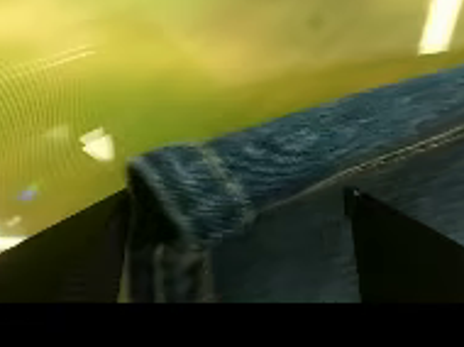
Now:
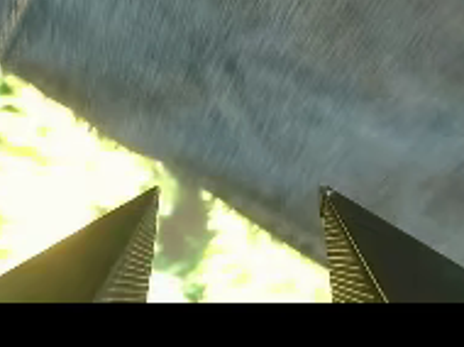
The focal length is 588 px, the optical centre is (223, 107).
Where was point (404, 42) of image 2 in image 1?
out of view
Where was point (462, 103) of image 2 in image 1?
out of view
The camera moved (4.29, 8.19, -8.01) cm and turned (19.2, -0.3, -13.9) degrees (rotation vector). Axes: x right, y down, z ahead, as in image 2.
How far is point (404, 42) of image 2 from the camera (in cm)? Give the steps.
In image 1: out of view, so can't triangulate
Depth by eye ≈ 29.4 cm
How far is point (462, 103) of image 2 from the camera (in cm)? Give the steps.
In image 1: out of view, so can't triangulate
Depth by eye ≈ 31.0 cm
